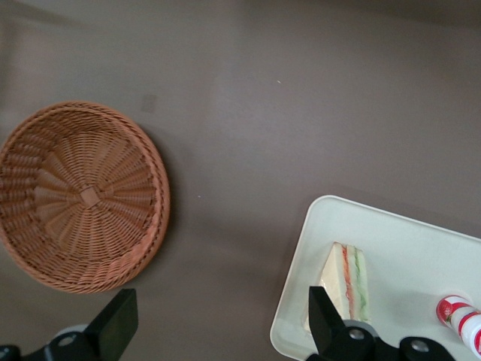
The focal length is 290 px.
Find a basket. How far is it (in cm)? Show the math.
Pixel: (86, 199)
Edge pixels: (84, 102), (84, 292)
Size in pixels = 292 - 102 = 190 px
True size: about 29.0 cm
Depth = focal length * true size / size in pixels = 290 * 29.0 / 190 = 44.3 cm
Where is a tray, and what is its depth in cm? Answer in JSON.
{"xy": [419, 262], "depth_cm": 44.2}
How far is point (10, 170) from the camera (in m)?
0.47
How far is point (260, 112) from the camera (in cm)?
46.4
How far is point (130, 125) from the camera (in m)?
0.43
